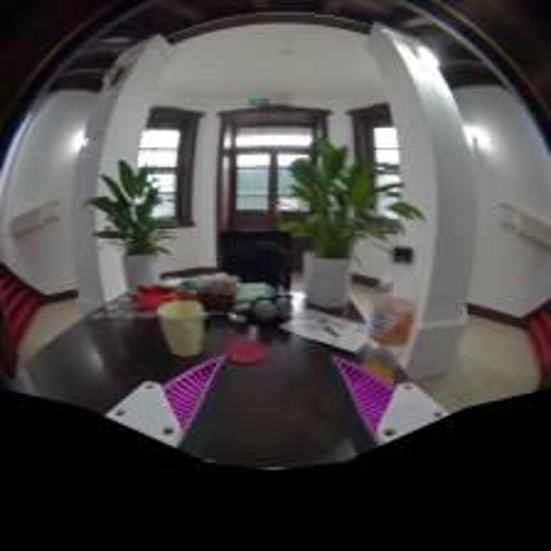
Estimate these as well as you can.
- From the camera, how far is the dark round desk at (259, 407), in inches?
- 11.2 inches
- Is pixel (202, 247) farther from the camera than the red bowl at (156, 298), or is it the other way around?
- pixel (202, 247)
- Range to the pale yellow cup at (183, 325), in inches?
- 14.7 inches
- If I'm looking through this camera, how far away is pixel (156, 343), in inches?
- 16.9 inches
